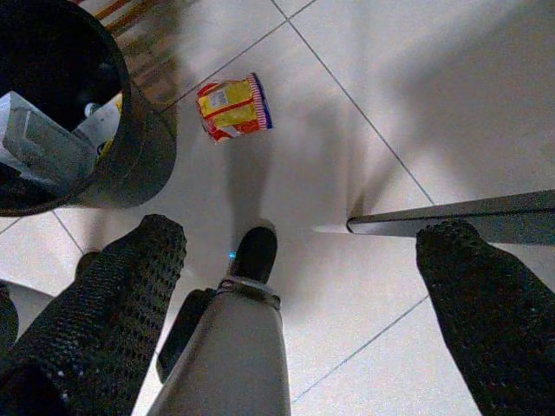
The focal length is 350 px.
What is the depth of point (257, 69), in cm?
61.6
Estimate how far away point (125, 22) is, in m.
0.622
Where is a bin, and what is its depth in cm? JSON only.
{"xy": [130, 146], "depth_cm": 41.3}
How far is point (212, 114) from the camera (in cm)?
58.8
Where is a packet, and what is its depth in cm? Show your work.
Position in the image: (233, 106)
Edge pixels: (201, 115), (266, 99)
Size in pixels = √((266 − 201)² + (115 − 99)²) = 67 px
True size ≈ 11.3 cm
Depth = focal length × true size / size in pixels = 350 × 11.3 / 67 = 59.0 cm
